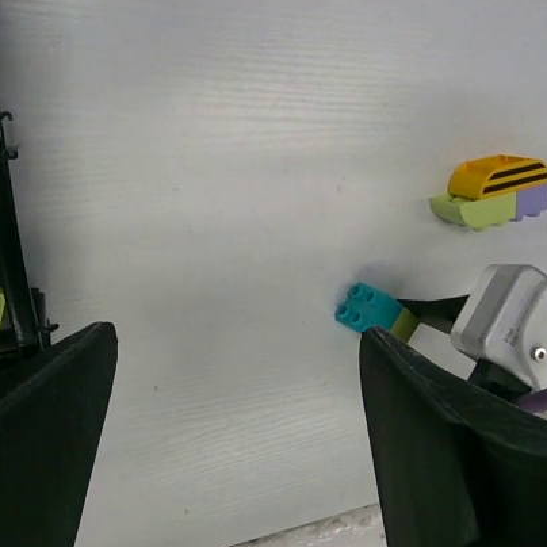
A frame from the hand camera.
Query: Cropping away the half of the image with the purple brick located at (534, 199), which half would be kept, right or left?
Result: Left.
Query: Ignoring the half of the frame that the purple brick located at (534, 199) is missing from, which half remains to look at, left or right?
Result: Right.
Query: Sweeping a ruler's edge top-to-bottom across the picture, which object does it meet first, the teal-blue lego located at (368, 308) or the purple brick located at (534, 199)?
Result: The purple brick.
